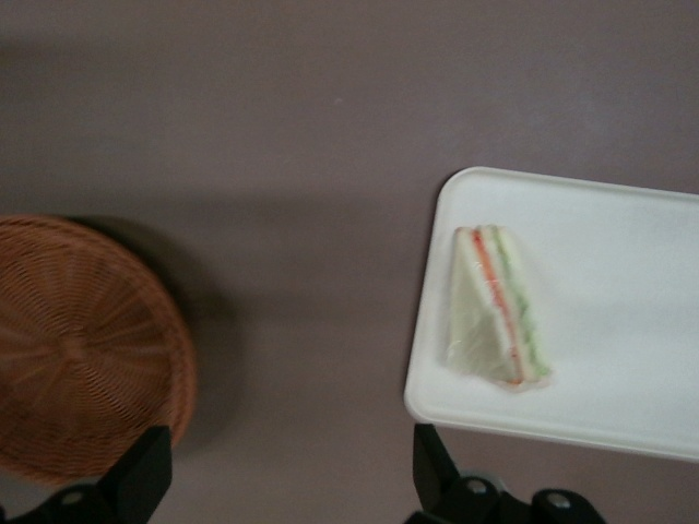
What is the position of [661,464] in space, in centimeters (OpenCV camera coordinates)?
(32.9, 21.0, 44.9)

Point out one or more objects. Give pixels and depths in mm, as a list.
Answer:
- sandwich (497, 311): 405 mm
- tray (635, 241): 396 mm
- basket (76, 349): 446 mm

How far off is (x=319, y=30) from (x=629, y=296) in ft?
1.26

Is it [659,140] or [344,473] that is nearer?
[659,140]

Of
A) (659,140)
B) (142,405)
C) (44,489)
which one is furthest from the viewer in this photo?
(44,489)

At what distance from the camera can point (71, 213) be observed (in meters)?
0.42

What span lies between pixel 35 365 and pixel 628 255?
61.8cm

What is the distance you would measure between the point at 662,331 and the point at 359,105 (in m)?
0.37

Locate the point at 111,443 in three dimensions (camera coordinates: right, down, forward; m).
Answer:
(-0.260, 0.191, 0.456)

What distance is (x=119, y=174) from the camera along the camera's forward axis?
0.41 metres

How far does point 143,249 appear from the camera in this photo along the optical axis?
429 mm

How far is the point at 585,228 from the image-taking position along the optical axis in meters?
0.40

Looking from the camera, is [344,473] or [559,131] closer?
[559,131]

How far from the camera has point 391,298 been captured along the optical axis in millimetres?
426

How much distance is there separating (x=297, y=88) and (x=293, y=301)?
204 millimetres

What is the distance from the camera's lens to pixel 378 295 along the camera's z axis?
0.43 meters

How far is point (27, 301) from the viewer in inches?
17.25

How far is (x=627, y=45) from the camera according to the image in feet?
1.18
